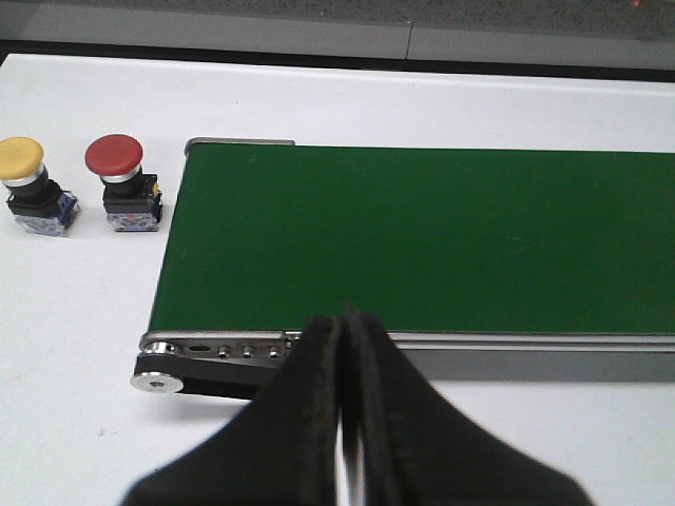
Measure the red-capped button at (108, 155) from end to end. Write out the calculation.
Real size ≈ 3.7 cm
Edges: (85, 155), (141, 155)
Apparent size = 141 - 85 = 56 px
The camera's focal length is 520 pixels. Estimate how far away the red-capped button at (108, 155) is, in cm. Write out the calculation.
Depth = focal length × real size / apparent size = 520 × 3.7 / 56 = 34.4 cm
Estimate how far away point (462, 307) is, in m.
0.31
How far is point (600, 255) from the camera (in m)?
0.34
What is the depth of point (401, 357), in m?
0.09
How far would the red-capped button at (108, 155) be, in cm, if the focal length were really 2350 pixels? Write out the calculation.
Depth = focal length × real size / apparent size = 2350 × 3.7 / 56 = 155.3 cm
